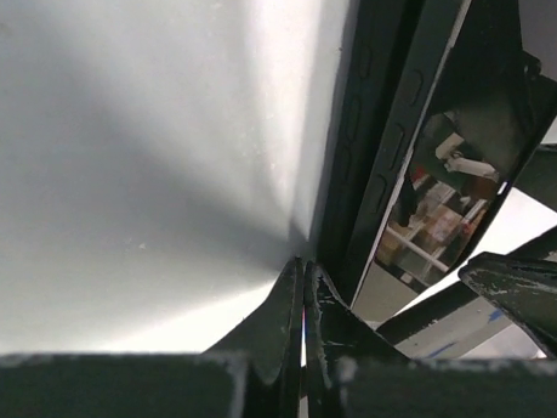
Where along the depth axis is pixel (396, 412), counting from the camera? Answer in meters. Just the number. 0.031
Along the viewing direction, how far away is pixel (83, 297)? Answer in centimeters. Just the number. 11.2
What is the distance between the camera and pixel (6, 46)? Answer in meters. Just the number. 0.068
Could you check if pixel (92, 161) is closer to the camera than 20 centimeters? yes
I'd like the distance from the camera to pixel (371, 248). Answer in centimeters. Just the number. 13.1
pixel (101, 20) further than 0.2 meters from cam no
